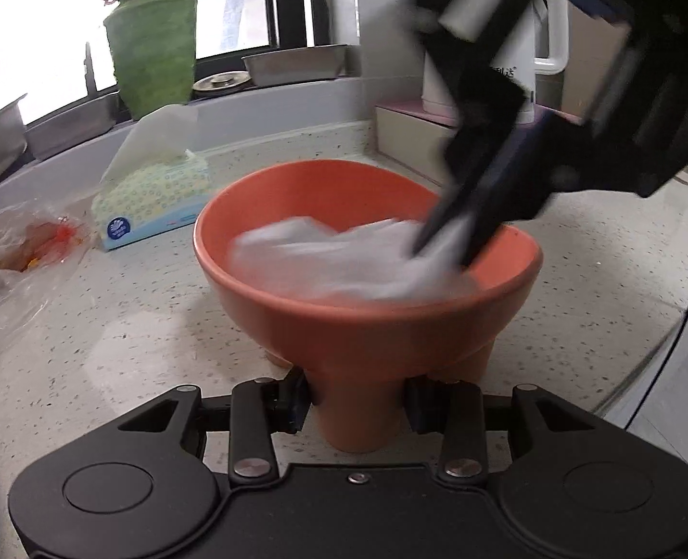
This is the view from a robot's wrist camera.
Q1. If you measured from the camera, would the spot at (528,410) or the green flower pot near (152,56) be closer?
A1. Going with the spot at (528,410).

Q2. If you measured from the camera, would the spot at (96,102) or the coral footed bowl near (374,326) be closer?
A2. Going with the coral footed bowl near (374,326).

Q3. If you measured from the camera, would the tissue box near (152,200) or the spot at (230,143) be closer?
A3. Going with the tissue box near (152,200).

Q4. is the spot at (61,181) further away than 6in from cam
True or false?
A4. true

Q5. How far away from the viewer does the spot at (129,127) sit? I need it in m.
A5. I'd estimate 0.350m.

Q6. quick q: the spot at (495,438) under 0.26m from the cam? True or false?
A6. true

